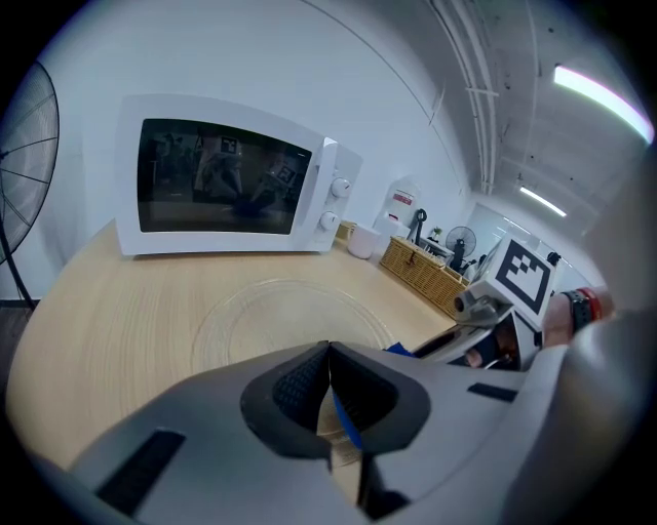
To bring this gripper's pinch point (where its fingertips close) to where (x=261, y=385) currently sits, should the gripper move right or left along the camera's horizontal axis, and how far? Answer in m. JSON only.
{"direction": "left", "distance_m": 0.036}

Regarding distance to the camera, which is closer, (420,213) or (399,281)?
(399,281)

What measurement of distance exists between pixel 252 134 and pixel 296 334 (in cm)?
29.2

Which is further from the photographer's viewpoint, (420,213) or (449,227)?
(449,227)

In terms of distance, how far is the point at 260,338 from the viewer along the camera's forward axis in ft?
0.523

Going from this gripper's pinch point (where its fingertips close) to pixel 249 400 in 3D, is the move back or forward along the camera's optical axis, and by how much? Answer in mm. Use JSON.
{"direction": "back", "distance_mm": 66}

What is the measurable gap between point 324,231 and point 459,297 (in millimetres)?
294

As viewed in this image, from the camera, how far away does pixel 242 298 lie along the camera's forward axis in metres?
0.200

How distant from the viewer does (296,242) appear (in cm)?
33.6

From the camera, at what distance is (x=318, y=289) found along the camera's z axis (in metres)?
0.279

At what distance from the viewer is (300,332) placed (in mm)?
186

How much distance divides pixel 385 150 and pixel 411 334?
153.1 centimetres

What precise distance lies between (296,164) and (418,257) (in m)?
0.393

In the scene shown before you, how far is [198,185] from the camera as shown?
178 millimetres

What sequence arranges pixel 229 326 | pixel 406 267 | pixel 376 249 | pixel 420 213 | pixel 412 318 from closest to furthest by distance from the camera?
pixel 229 326 < pixel 412 318 < pixel 406 267 < pixel 376 249 < pixel 420 213

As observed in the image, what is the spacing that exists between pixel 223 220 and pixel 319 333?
0.238 m

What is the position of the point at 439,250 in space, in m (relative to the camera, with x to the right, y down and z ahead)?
(1.884, -0.237, 2.294)

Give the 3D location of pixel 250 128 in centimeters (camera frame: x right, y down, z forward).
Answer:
(-11.4, -20.2, 17.1)

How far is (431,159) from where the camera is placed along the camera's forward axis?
1.609 meters

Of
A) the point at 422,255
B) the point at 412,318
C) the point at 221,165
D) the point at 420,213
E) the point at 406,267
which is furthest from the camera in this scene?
the point at 420,213

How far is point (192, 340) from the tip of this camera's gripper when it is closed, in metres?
0.154

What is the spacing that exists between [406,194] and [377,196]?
0.300 m

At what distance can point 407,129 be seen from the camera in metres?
1.147

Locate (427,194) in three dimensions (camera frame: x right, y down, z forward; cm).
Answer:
(149.6, -106.7, 199.6)

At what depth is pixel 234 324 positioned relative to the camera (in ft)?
0.531

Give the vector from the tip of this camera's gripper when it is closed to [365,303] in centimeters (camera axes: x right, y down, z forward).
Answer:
(6.4, 2.1, 17.9)
